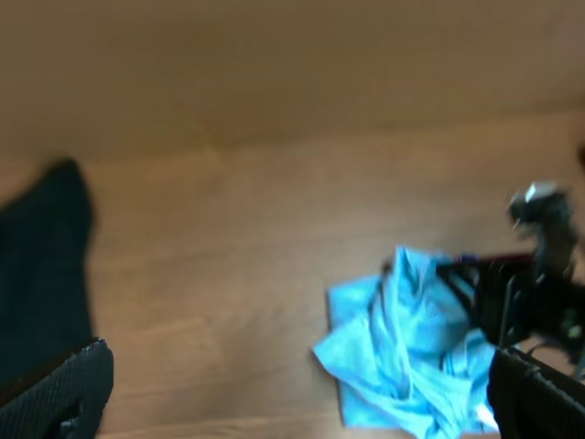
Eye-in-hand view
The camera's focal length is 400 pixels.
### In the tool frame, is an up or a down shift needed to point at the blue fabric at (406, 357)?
The gripper should go down.

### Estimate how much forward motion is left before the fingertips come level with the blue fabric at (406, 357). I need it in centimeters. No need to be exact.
Something like 25 cm.

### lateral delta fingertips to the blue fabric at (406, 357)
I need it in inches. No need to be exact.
I'd say 4 in right.

